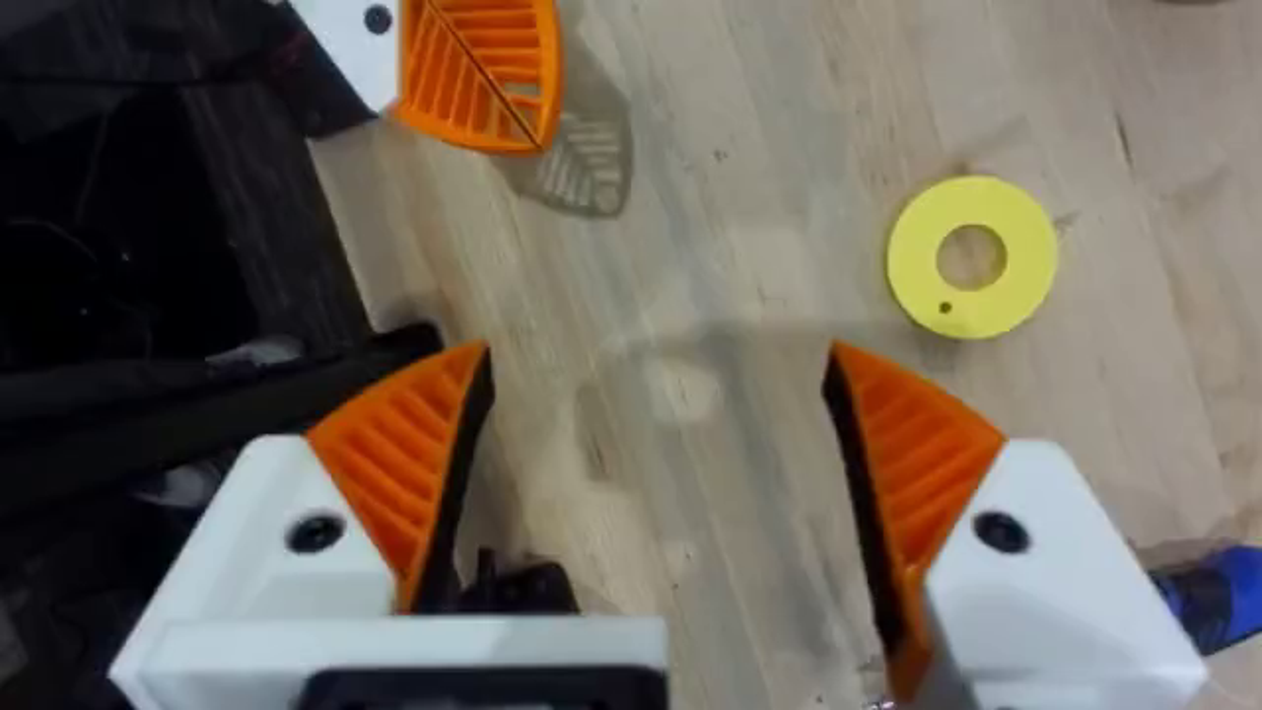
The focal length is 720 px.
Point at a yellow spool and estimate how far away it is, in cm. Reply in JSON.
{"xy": [975, 200], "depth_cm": 39.3}
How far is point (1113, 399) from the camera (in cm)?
40.7
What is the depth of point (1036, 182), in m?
0.404
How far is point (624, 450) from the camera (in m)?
0.445
